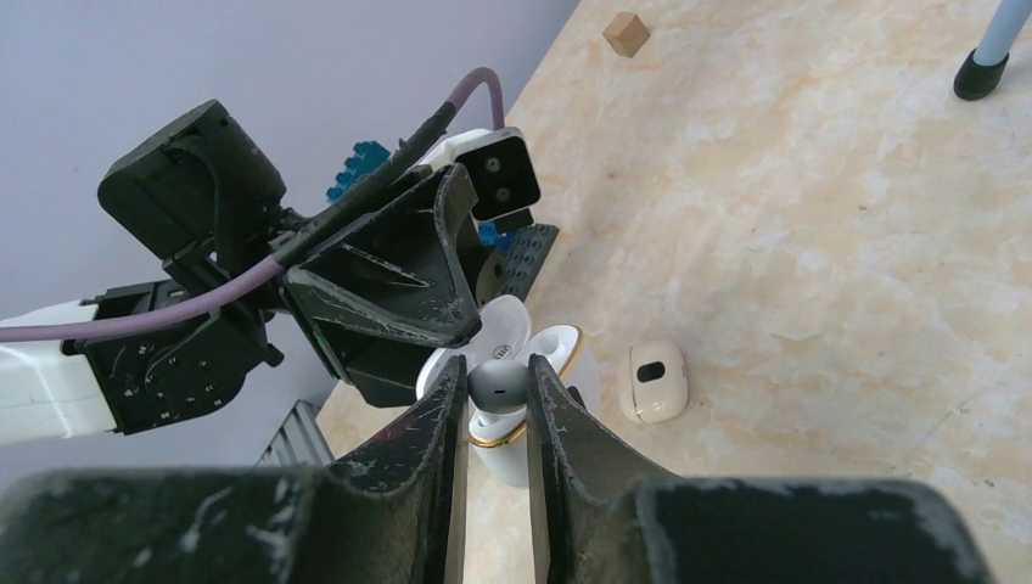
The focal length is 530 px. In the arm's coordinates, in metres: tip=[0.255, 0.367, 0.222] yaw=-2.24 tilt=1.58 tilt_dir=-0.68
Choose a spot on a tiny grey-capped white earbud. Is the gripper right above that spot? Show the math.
Tiny grey-capped white earbud: at (497, 385)
Spot straight below the gripper: (767, 533)
Error right in the picture ≈ 0.001 m
Error up in the picture ≈ -0.008 m (measured parallel to the ground, though from here the point appears above the landing spot)
Picture right, in the arm's axes = (cos(yaw), sin(yaw)) = (cos(-2.24), sin(-2.24)) = (-0.620, -0.784)
Picture up, in the arm's axes = (-sin(yaw), cos(yaw)) = (0.784, -0.620)
Move = error right × picture right + error up × picture up = 0.001 × (-0.620, -0.784) + (-0.008) × (0.784, -0.620) = (-0.007, 0.004) m
Goal = tip + move = (0.255, 0.367) + (-0.007, 0.004) = (0.248, 0.371) m
Distance to move = √((-0.007)² + 0.004²) = 0.008 m
Lined up (within 0.02 m)? 0.008 < 0.02, so yes
